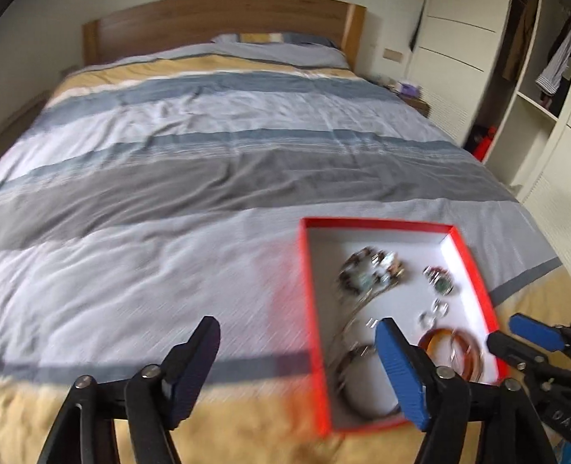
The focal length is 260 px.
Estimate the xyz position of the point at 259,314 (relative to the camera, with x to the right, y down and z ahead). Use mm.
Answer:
(-25, 75, 227)

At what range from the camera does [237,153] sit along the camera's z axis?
43.1cm

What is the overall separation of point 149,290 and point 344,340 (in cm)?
19.9

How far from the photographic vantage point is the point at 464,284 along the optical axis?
25.3cm

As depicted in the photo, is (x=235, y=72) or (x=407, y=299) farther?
(x=235, y=72)

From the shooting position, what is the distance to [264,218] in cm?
31.4

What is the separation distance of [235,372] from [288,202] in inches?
8.85

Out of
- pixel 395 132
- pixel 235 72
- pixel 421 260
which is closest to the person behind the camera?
pixel 421 260

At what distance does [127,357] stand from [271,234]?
205mm

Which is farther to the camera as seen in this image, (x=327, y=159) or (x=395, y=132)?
(x=395, y=132)

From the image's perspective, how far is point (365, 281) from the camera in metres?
0.26

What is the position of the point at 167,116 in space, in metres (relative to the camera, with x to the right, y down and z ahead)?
(-0.297, -0.293, 0.546)

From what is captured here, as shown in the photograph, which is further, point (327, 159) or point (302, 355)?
point (327, 159)

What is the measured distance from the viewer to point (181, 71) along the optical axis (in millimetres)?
928

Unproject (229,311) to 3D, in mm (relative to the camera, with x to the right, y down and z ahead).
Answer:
(-53, 73, 226)

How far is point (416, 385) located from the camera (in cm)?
6.2

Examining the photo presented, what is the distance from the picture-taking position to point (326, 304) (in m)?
0.24

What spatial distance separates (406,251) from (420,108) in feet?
5.44

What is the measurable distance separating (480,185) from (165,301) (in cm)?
64.7

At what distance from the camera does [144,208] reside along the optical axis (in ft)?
1.02

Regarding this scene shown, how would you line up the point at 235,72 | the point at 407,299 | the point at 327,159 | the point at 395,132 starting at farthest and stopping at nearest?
the point at 235,72 > the point at 395,132 > the point at 327,159 > the point at 407,299

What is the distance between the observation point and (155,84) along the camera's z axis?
0.81 metres

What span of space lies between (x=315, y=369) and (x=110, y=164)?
0.47 meters
